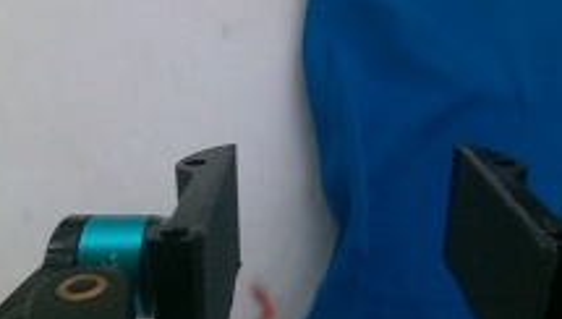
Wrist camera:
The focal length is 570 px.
range to the spot at (521, 113) ... 20.8 cm
the spot at (145, 283) → the spot at (503, 139) length ... 15.4 cm
the spot at (432, 236) or the spot at (92, 239) farther away ... The spot at (432, 236)
